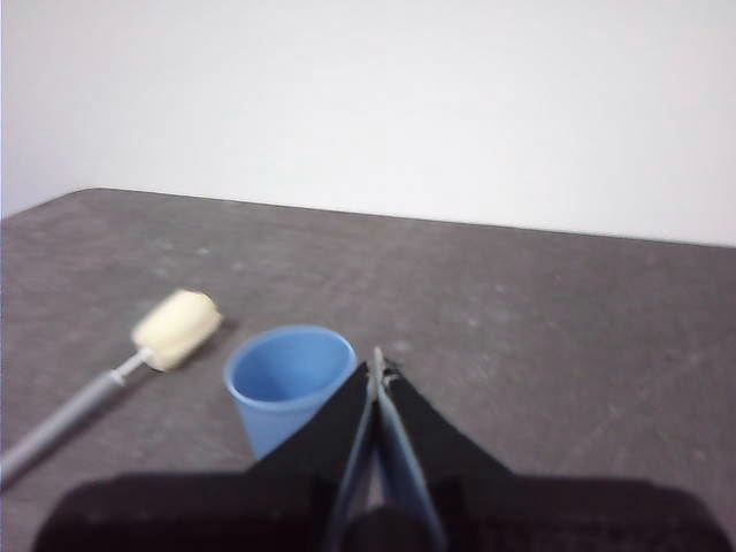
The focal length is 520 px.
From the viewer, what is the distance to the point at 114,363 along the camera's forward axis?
515mm

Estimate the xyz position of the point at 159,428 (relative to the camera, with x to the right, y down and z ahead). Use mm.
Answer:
(-182, 129, 435)

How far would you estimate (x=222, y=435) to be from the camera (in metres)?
0.43

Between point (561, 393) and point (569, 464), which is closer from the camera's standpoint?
point (569, 464)

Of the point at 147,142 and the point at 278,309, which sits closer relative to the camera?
the point at 278,309

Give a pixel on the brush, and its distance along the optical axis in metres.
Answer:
[138,360], 0.482 metres

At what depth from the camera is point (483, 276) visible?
0.64 metres

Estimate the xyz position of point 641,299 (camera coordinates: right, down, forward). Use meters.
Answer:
(0.291, 0.028, 0.574)

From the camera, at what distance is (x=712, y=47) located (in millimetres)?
576

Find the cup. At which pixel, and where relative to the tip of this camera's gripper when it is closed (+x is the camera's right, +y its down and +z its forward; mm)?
[286, 386], offset (-63, 53, 227)

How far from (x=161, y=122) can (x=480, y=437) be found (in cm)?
74.2

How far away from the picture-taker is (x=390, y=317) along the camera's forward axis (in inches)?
22.33

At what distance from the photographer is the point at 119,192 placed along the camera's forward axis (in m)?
0.98

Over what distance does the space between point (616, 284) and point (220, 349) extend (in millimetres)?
449

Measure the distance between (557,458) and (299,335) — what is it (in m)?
0.22

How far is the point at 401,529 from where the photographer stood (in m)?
0.09

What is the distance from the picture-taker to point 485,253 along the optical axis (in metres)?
0.69

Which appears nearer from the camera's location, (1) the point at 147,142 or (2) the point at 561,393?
(2) the point at 561,393

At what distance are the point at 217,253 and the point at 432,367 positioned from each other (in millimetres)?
382
